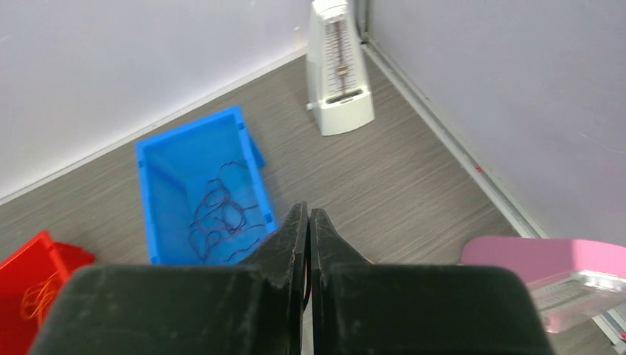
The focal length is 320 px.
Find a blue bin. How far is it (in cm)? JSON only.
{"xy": [210, 218], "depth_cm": 49.0}
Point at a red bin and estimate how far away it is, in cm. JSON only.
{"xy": [38, 269], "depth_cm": 45.6}
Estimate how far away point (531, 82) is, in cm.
36.1
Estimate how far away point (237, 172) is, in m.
0.517
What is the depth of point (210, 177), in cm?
51.7
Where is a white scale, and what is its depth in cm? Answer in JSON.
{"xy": [339, 94], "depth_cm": 47.5}
